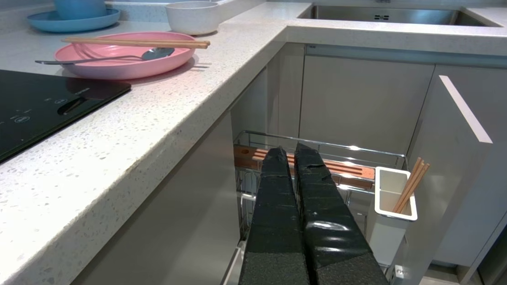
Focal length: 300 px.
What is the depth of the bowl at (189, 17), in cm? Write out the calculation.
Real span ≈ 10.6 cm
Opposite edges: (168, 19), (219, 16)
Span in the image = sqrt((219 - 168)^2 + (19 - 16)^2) = 51 px
Depth = focal length * real span / span in the image = 300 * 10.6 / 51 = 62.4 cm
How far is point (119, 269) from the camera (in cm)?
26.8
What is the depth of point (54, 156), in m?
0.248
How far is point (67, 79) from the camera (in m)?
0.382
